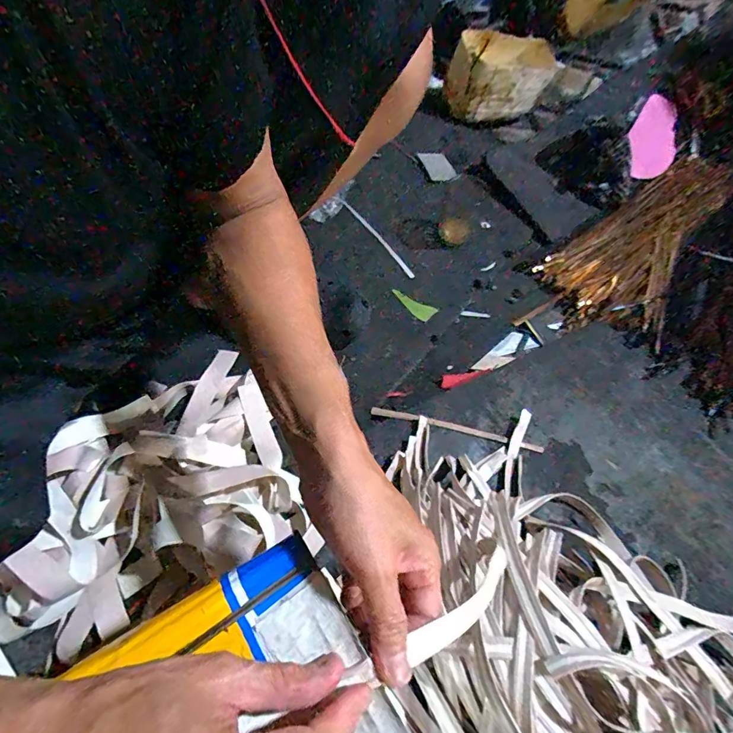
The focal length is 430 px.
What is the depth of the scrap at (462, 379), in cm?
59.4
